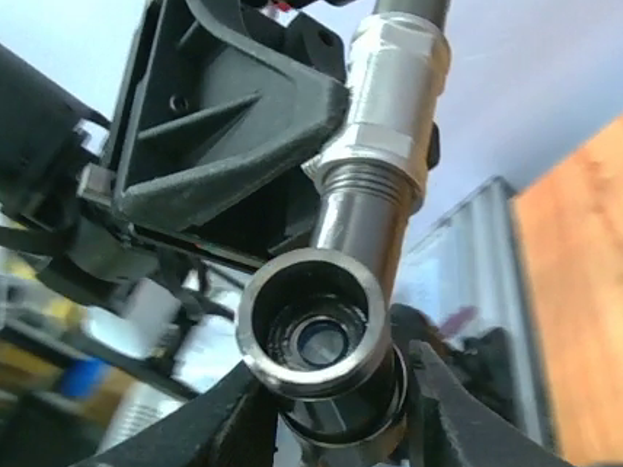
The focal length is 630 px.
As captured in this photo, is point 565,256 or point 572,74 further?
point 572,74

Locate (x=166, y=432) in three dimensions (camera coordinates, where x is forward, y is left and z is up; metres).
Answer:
(0.085, 0.019, -0.027)

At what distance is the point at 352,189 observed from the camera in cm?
13.4

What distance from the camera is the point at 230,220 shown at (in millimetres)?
214

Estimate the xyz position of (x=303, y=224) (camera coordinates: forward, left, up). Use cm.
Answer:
(20.6, 0.2, 0.3)

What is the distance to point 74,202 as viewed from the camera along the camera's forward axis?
0.290 metres

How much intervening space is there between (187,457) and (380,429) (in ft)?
0.166

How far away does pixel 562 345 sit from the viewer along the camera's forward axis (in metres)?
0.433

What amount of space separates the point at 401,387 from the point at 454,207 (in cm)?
59.1

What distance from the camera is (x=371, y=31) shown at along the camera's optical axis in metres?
0.153

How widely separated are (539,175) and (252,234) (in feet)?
1.629

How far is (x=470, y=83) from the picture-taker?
1.942 ft

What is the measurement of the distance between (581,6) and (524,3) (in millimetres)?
49

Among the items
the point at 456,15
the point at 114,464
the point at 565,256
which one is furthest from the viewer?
the point at 456,15

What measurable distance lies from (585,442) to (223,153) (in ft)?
1.006

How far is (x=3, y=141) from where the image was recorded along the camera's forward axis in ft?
0.841

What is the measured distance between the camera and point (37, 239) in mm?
300

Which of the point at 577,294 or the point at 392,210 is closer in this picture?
the point at 392,210

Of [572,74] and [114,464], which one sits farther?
[572,74]

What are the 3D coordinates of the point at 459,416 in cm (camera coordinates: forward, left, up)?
(9.4, -2.3, -2.8)

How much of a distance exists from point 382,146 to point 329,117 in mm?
17

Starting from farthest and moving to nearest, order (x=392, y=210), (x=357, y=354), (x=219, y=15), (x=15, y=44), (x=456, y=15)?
(x=15, y=44)
(x=456, y=15)
(x=219, y=15)
(x=392, y=210)
(x=357, y=354)

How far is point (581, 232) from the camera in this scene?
0.490m
